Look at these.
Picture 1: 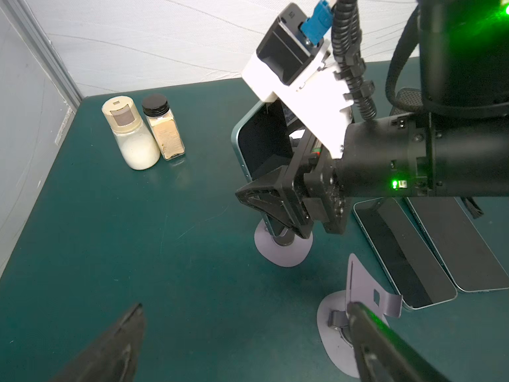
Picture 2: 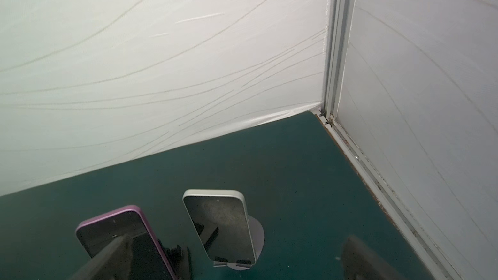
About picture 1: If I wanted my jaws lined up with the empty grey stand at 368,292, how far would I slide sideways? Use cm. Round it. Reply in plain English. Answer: Looks like 12 cm to the right.
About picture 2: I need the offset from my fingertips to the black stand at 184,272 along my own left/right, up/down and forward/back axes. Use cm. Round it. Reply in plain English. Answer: Travel 8 cm to the left, 26 cm down and 14 cm forward.
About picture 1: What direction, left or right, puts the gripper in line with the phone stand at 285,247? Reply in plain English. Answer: Should be right.
